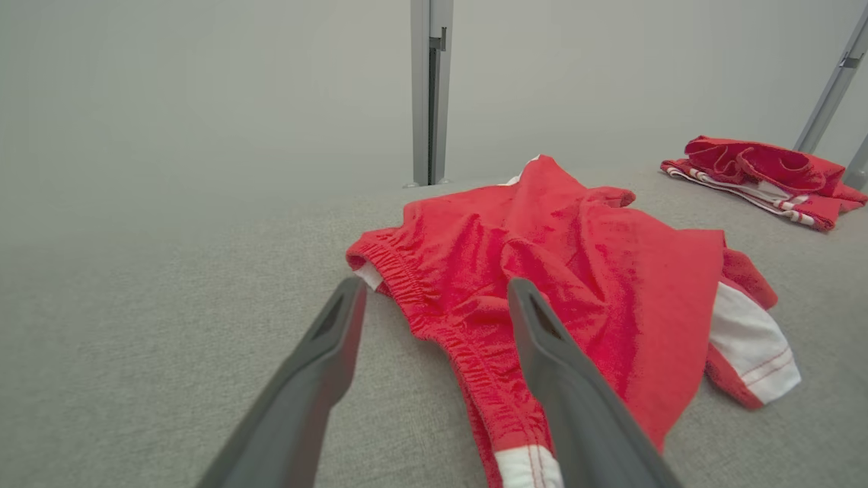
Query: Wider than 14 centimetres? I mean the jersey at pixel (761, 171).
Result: no
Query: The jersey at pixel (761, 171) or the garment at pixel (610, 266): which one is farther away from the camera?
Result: the jersey
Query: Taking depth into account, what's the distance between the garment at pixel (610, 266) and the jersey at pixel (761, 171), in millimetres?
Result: 317 millimetres
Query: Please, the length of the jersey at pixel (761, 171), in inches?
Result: 8.2 inches
